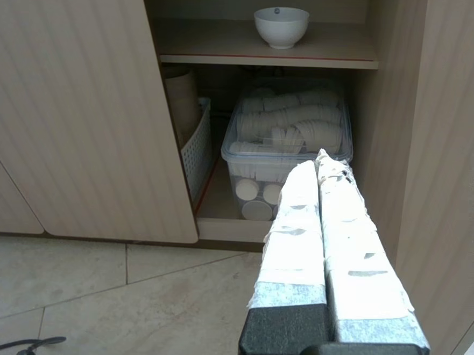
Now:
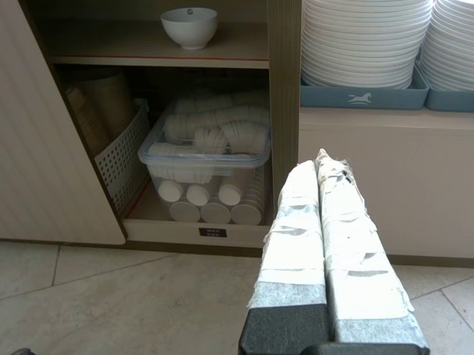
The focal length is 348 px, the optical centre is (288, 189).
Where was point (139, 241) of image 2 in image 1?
[210, 240]
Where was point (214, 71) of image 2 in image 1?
[275, 71]
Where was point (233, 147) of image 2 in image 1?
[308, 146]
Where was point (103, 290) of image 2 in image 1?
[179, 289]
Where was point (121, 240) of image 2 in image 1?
[194, 239]
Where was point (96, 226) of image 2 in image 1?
[171, 224]
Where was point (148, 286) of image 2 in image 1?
[223, 284]
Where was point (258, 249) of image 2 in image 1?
hidden
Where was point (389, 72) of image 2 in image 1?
out of view
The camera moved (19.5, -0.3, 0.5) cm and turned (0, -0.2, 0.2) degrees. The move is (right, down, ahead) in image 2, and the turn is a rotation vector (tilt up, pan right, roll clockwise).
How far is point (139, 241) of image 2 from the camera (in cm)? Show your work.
In image 1: (210, 240)
Lens distortion: small
With the camera's turn undone = (210, 240) rotated by (0, 0.2, -0.2) degrees = (211, 240)
Disparity in x = 211 - 139 = 72 px
Pixels from centre = 211 - 288 = -77 px
Depth = (focal length × move right - pixels from centre × move ahead) / disparity = (348 × 19.5 - (-77) × 0.5) / 72 = (6786 - (-38.5)) / 72 = 6824.5 / 72 = 94.8 cm
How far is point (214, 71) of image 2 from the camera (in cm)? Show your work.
In image 1: (275, 71)
Lens distortion: small
With the camera's turn undone = (275, 71) rotated by (0, 0.2, -0.2) degrees = (276, 71)
Disparity in x = 276 - 214 = 62 px
Pixels from centre = 276 - 288 = -12 px
Depth = (focal length × move right - pixels from centre × move ahead) / disparity = (348 × 19.5 - (-12) × 0.5) / 62 = (6786 - (-6)) / 62 = 6792 / 62 = 109.5 cm
